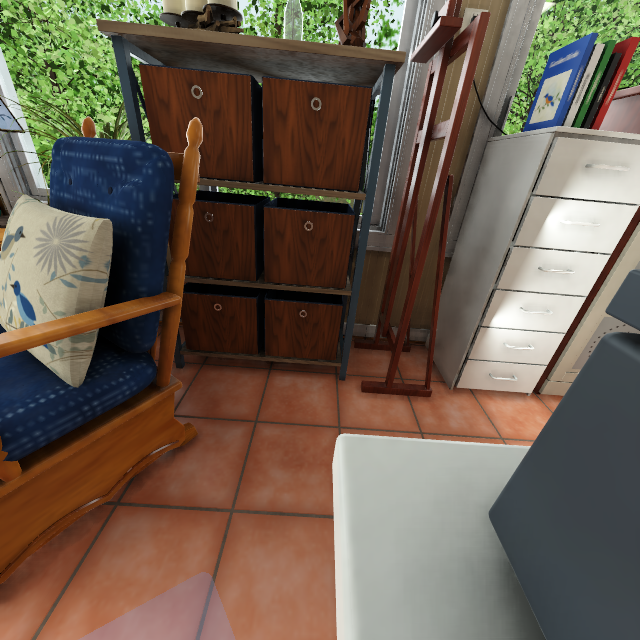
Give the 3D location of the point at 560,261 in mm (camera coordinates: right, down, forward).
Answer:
(882, -215, 1043)

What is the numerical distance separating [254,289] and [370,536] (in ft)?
4.785

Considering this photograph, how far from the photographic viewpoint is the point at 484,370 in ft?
4.212

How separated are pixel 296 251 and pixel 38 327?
759 millimetres

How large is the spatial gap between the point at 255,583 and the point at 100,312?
717 millimetres

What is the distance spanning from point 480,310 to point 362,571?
48.93 inches

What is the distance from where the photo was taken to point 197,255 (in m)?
1.093

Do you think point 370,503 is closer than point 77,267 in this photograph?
Yes

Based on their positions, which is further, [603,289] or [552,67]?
[603,289]

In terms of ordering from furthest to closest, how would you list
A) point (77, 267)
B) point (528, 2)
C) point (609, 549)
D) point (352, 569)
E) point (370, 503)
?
point (528, 2) → point (77, 267) → point (370, 503) → point (352, 569) → point (609, 549)

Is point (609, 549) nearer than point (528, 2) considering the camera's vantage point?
Yes

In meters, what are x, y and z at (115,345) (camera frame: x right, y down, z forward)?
(-0.539, 0.067, 0.750)

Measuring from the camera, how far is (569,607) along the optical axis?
76 millimetres

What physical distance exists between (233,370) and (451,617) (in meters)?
1.348

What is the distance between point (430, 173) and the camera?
130.3 cm

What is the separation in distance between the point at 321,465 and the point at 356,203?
1.096 meters

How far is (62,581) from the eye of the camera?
2.156 ft

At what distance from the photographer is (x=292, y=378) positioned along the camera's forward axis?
1344 millimetres

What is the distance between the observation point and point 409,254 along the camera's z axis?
58.37 inches

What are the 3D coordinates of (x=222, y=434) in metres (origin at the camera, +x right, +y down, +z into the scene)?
(-0.357, 0.419, 1.041)

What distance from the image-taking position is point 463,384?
132.4 cm

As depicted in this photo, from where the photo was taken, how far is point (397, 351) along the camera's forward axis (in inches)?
46.75

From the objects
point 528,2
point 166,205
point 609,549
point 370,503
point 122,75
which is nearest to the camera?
point 609,549
